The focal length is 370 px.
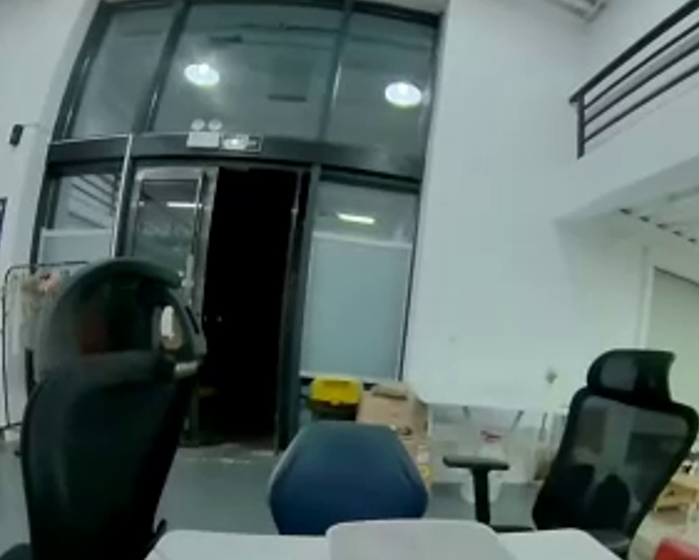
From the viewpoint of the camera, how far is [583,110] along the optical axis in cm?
319.9

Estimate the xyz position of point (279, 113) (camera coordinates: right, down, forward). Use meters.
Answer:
(-0.632, -1.509, 3.530)

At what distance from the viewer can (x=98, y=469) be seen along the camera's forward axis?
419mm

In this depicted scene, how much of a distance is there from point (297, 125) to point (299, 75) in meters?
0.540

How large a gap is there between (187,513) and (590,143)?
168.07 inches

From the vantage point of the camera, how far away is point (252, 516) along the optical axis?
191.4 centimetres

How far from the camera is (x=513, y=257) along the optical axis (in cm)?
314.0

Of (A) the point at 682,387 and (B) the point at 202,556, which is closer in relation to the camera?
(B) the point at 202,556

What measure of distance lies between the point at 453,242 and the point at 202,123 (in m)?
2.367

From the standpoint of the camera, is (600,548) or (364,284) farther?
(364,284)

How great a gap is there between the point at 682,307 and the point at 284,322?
4.141 m

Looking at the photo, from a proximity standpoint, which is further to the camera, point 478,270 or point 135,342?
point 478,270

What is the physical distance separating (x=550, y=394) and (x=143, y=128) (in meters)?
4.278

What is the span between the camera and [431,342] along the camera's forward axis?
3019 mm

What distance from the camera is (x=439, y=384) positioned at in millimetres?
2955

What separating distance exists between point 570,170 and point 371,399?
2.620 m

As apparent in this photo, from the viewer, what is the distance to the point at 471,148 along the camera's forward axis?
3285 millimetres

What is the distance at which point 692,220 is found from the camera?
2756 millimetres

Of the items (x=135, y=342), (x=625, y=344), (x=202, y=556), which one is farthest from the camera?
(x=625, y=344)

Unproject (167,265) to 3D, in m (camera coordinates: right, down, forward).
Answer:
(-1.527, -0.184, 3.217)

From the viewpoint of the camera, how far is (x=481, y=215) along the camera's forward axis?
3.194 m

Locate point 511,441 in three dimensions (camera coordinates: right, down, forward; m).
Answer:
(1.271, 1.221, 2.564)

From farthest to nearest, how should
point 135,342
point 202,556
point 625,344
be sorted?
point 625,344
point 135,342
point 202,556
